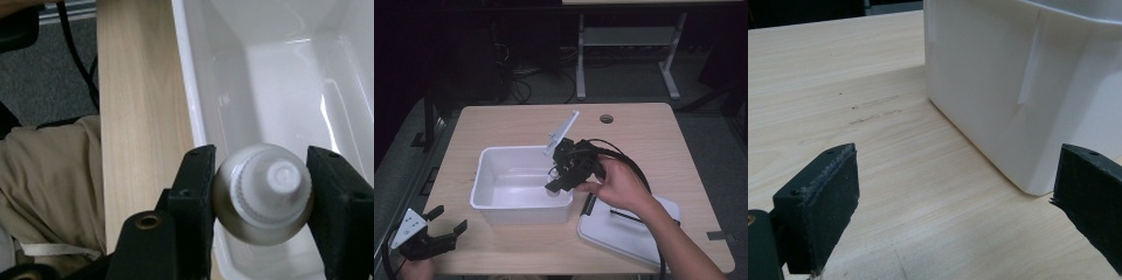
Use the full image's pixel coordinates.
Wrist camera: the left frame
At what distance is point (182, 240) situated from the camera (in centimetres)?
7.6

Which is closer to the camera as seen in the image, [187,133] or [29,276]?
[29,276]

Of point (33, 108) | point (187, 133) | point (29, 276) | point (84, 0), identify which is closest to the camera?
point (29, 276)

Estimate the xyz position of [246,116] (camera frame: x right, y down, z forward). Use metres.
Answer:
(0.060, -0.024, 0.312)

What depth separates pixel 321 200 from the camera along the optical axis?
8.4 centimetres

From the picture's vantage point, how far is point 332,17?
29.7 cm

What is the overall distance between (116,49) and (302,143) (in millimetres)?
231

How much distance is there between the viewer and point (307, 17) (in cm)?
29.6

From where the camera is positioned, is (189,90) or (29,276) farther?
(189,90)

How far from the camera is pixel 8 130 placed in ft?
1.952

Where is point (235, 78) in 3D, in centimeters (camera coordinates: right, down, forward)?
(5.2, -6.4, 32.7)

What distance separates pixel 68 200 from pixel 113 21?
0.728 ft

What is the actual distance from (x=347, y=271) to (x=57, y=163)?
0.390 meters

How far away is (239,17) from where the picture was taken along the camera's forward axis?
0.290m

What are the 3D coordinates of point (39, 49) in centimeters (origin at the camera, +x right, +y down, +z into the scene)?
(-53.8, -33.3, 124.5)

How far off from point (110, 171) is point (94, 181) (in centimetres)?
9.4

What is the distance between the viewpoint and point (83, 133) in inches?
16.98

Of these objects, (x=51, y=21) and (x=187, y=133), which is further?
(x=51, y=21)

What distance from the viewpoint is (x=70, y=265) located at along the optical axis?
1.275ft

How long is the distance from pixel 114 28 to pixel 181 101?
0.126 metres

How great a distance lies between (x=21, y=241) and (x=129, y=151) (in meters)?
0.174

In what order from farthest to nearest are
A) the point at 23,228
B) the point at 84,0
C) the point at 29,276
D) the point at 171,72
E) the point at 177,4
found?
the point at 84,0, the point at 23,228, the point at 171,72, the point at 177,4, the point at 29,276

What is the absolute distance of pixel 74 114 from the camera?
3.724ft
